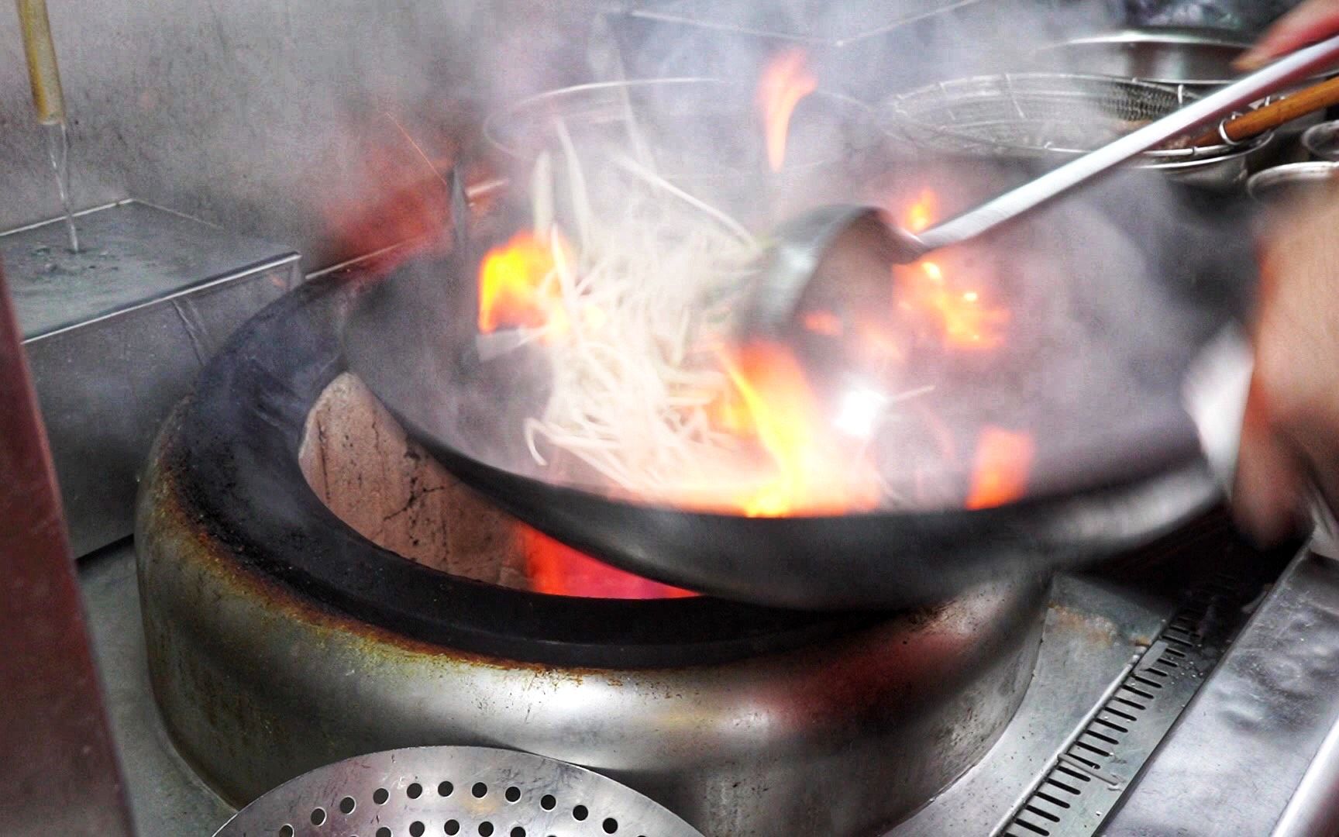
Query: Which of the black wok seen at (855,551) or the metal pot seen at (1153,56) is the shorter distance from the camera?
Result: the black wok
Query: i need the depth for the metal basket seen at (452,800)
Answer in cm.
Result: 82.4 cm
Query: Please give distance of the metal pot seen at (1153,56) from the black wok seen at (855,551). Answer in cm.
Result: 101.3 cm
